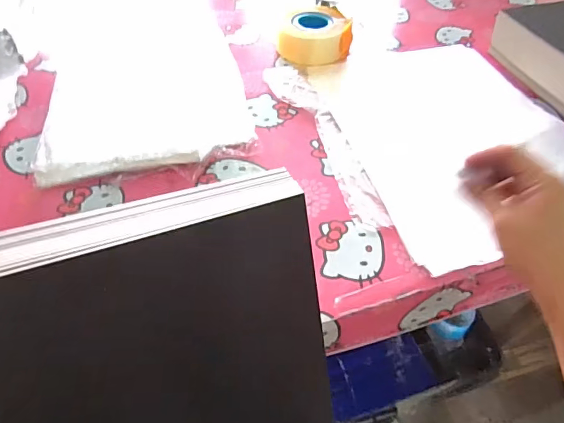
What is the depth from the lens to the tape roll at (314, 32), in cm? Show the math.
Opposite edges: (275, 36), (352, 36)
True size parallel to the image plane ≈ 13.6 cm
Size in the image = 352 − 275 = 77 px
Focal length ≈ 440 px
Distance = focal length × true size ÷ size in the image = 440 × 13.6 ÷ 77 = 77.7 cm
